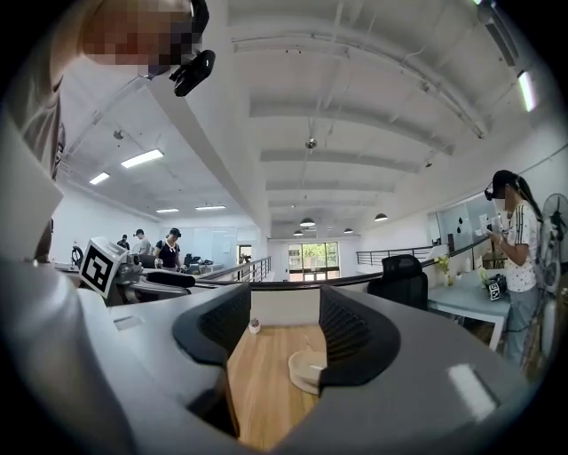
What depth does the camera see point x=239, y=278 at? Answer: 87.5 inches
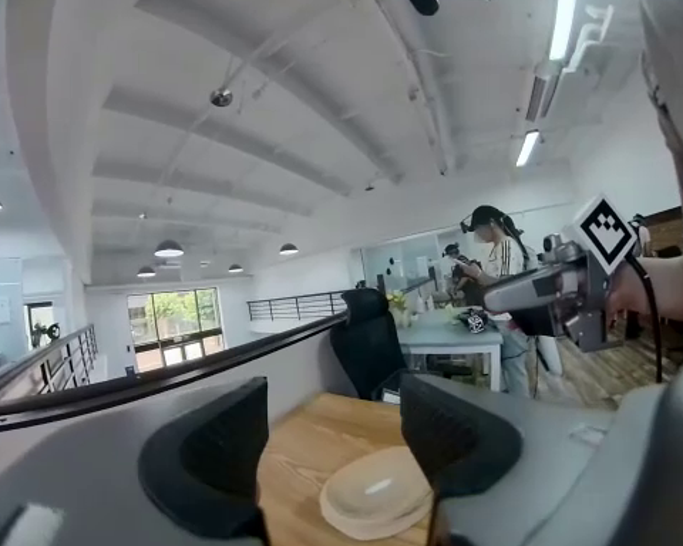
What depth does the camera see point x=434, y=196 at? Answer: 196.2 inches
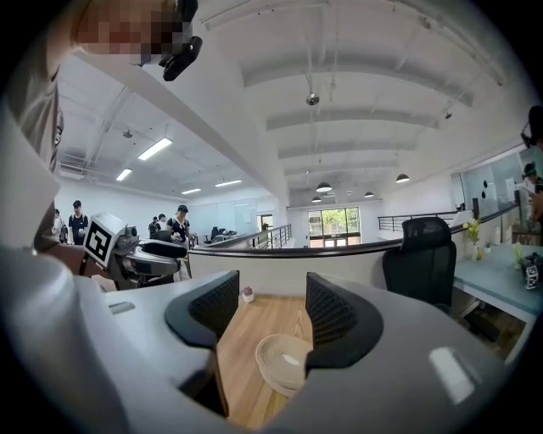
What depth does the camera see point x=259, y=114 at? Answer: 104.2 inches
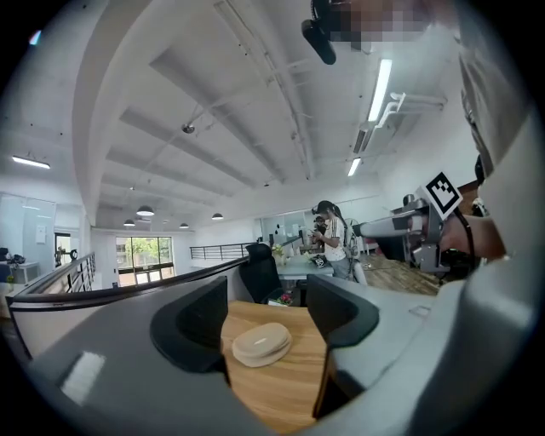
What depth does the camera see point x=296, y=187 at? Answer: 225.1 inches
